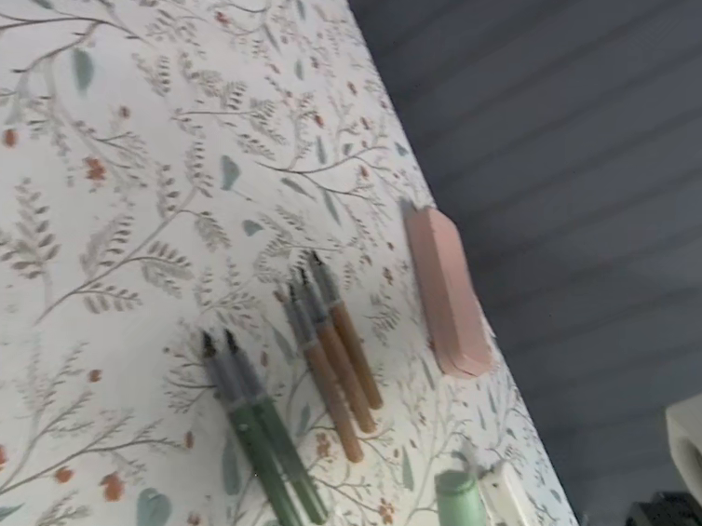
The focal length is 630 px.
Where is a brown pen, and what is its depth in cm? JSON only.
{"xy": [309, 298], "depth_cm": 44.5}
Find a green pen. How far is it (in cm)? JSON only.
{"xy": [290, 461], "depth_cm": 36.2}
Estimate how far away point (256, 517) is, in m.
0.336
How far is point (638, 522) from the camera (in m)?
0.232
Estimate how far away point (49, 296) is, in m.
0.282
